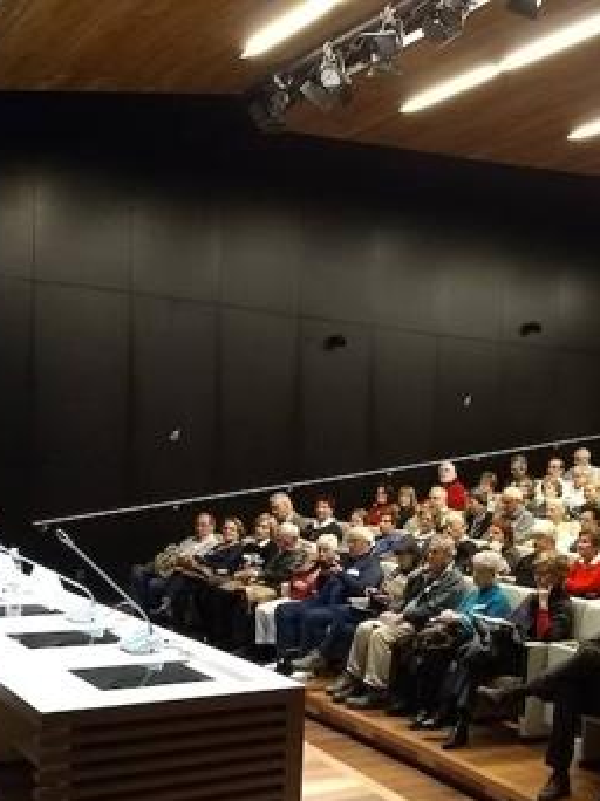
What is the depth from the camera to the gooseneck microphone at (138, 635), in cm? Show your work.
Opposite edges: (59, 526), (136, 653)
Physical size parallel to the image plane ≈ 39.8 cm
Size in pixels = √((136 − 59)² + (653 − 526)²) = 149 px
Focal length ≈ 1160 px
Distance = focal length × physical size / size in pixels = 1160 × 39.8 / 149 = 309.9 cm
